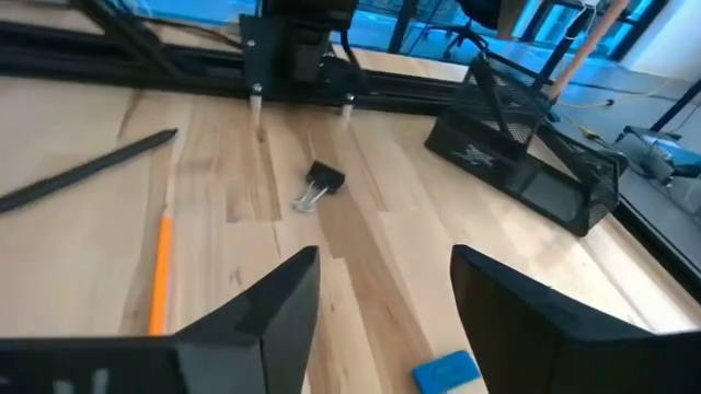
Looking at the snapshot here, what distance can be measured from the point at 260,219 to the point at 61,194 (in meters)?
0.139

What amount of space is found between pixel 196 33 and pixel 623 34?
4.954 metres

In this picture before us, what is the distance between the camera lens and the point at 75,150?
283 millimetres

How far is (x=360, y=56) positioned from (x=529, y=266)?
0.388m

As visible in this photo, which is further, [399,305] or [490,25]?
[490,25]

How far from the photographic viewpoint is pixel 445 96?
1.662ft

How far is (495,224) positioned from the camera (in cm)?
36.0

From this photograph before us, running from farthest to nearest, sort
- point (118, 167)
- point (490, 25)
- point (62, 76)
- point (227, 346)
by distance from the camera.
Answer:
point (490, 25) > point (62, 76) > point (118, 167) > point (227, 346)

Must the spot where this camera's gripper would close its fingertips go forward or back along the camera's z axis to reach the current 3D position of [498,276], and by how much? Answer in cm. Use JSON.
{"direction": "back", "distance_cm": 2.8}

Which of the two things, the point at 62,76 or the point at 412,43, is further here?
the point at 412,43

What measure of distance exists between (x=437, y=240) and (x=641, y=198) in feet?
8.752

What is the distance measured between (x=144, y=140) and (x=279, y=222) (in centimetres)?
13.7

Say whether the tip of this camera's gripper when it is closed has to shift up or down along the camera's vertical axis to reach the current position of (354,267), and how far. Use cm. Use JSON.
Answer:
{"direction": "down", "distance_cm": 3.6}

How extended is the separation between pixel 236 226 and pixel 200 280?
2.05 inches

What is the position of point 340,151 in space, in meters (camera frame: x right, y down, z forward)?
(-0.019, -0.048, 0.375)

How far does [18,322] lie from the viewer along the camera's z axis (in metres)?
0.192

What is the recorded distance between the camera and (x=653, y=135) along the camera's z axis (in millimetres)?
2664

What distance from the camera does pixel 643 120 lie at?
3.243 m

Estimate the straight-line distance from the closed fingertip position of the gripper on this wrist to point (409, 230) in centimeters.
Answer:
21.6

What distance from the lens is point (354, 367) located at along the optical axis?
22.4 cm

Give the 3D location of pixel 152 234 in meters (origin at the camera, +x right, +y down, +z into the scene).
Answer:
(-0.145, 0.027, 0.250)

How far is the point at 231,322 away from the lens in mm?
61

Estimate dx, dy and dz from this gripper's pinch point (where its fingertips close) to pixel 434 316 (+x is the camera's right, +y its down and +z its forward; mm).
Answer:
(46, 71, 157)

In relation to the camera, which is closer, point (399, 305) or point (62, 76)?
point (399, 305)

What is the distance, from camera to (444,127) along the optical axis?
415 mm

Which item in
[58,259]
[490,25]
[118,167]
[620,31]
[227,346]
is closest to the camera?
[227,346]

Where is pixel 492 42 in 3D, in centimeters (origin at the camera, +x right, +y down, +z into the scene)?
(129.3, -149.3, 341.4)
